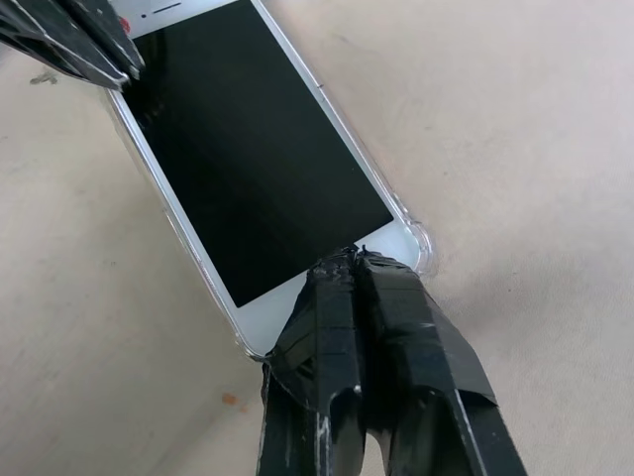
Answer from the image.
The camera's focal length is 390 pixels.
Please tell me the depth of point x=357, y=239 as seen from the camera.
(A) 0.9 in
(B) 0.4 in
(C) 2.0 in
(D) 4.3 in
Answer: D
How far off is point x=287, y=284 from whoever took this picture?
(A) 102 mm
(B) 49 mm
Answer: A
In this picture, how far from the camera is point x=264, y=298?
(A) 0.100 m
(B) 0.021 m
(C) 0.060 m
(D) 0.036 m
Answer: A
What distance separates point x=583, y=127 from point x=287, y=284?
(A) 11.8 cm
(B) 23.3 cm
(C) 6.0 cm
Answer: A
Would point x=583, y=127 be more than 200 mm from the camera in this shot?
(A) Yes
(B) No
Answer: B
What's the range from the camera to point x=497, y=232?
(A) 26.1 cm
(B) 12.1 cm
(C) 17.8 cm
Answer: B
